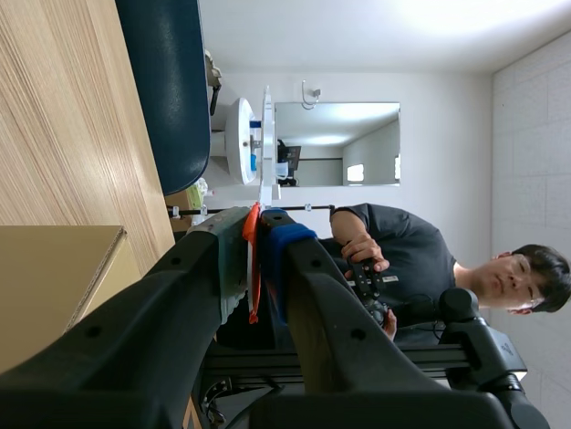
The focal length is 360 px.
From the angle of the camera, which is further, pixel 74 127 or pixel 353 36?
pixel 353 36

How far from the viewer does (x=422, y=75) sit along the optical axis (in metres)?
2.615

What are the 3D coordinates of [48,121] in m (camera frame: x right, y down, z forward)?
(-0.187, -0.073, 0.281)

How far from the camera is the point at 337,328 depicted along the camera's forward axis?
0.067m

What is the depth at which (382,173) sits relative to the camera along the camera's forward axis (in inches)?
112.88

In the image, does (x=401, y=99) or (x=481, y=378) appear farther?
(x=401, y=99)

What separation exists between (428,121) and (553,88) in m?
0.784

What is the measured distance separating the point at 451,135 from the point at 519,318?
1.386 m

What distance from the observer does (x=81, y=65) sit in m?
0.329

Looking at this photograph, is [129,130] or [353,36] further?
[353,36]

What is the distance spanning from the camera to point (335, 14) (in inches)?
72.02

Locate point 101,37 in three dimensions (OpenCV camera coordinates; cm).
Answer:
(-19.0, -18.3, 36.7)

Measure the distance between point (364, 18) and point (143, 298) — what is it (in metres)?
2.133

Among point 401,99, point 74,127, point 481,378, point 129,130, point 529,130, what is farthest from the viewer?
point 401,99

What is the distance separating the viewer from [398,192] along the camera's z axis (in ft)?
8.894

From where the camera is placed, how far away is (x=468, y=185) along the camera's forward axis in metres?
2.697

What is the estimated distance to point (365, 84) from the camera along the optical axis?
2619 mm

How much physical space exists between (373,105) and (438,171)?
70.2 centimetres

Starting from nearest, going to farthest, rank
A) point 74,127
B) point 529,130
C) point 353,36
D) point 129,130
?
point 74,127, point 129,130, point 353,36, point 529,130

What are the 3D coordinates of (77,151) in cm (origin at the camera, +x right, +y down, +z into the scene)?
(-18.8, -5.6, 32.1)

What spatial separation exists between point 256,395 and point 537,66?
2.521 m

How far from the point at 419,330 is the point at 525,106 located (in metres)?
2.063

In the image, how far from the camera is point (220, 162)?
250.4cm
